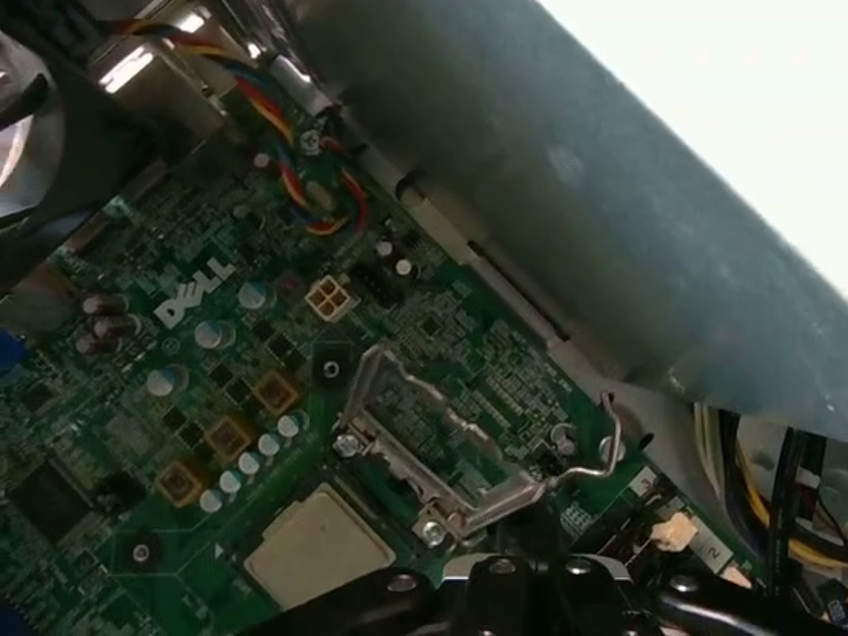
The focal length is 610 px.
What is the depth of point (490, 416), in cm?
18.6
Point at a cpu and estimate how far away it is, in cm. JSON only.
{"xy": [317, 544], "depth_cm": 17.3}
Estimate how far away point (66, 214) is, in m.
0.134
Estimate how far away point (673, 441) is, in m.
0.196
